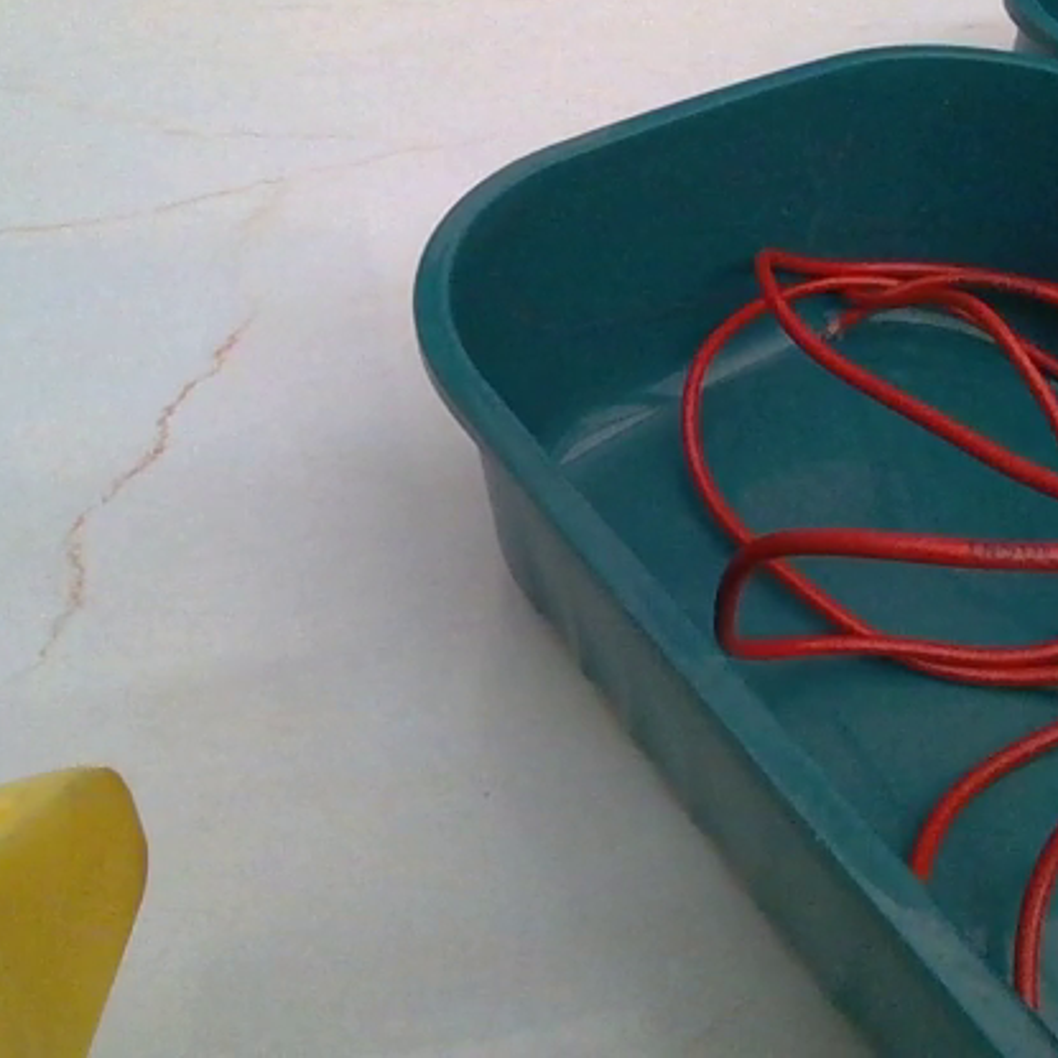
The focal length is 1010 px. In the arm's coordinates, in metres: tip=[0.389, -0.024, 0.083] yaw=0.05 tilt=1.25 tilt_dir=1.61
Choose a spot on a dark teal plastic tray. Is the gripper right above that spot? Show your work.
Dark teal plastic tray: pixel (574, 281)
Where the gripper would land: (620, 1038)
Gap right in the image ≈ -0.011 m
Gap up in the image ≈ 0.120 m
Image right, in the arm's axes = (cos(yaw), sin(yaw)) = (cos(0.05), sin(0.05)) = (0.999, 0.050)
Image up, in the arm's axes = (-sin(yaw), cos(yaw)) = (-0.050, 0.999)
Move = gap right × image right + gap up × image up = -0.011 × (0.999, 0.050) + 0.120 × (-0.050, 0.999) = (-0.017, 0.119) m
Goal = tip + move = (0.389, -0.024) + (-0.017, 0.119) = (0.372, 0.095) m
Distance to move = √((-0.017)² + 0.119²) = 0.120 m
Lined up (within 0.02 m)? 0.120 ≥ 0.02, so no
